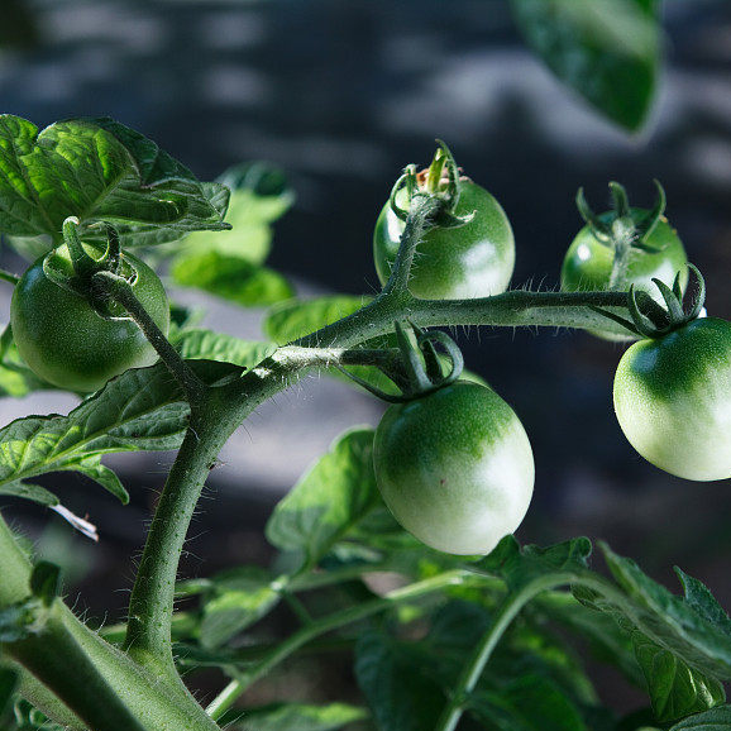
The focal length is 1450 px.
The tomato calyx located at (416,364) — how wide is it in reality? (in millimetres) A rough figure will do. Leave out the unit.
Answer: 18
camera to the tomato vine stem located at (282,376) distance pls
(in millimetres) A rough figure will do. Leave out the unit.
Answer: 246
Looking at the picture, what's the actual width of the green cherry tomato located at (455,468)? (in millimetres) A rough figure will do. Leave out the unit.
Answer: 28
